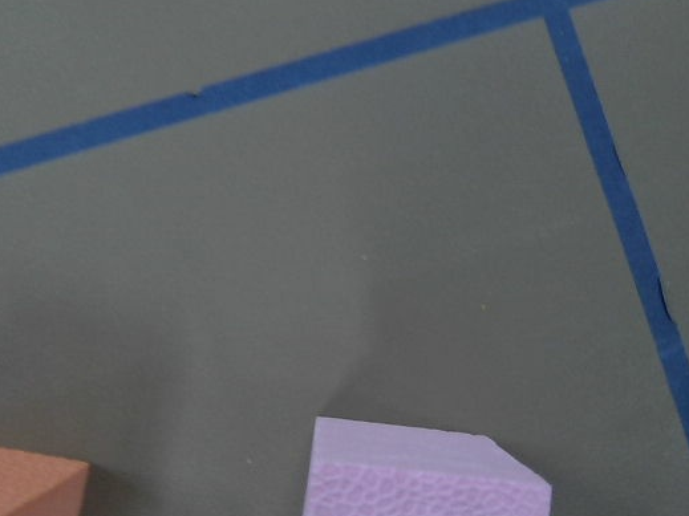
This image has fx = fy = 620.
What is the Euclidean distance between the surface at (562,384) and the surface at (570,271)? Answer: ~1.6 inches
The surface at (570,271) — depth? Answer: ~8.5 inches
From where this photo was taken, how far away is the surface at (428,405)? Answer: ~8.3 inches
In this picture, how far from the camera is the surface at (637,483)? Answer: ~8.3 inches
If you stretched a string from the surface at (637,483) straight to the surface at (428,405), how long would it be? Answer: ~3.2 inches
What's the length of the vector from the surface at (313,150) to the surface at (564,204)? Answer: ~3.6 inches
